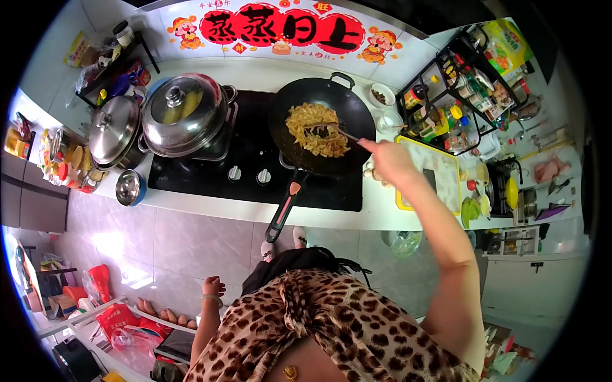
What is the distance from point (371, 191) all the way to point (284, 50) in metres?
0.605

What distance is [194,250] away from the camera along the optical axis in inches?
46.52

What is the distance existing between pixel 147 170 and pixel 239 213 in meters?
0.376

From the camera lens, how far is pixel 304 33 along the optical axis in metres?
0.504

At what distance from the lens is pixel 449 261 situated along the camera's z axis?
0.260 m

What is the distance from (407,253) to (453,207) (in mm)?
326

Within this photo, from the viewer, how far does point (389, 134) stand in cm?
70.8

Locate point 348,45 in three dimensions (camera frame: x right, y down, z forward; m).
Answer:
(0.179, -0.509, 0.532)

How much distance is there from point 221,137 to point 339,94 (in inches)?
16.43

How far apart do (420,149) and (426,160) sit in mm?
56

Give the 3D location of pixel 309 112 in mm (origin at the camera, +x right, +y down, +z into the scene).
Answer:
(37, -240, 572)

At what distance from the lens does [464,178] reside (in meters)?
0.758

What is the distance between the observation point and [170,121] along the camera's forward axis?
488 millimetres

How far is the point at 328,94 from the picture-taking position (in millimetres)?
580

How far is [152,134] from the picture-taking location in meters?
0.401

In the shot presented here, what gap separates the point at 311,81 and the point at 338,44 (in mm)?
191

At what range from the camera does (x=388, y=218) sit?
0.641m

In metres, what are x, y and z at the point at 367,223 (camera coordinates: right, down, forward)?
(0.240, 0.115, 0.636)
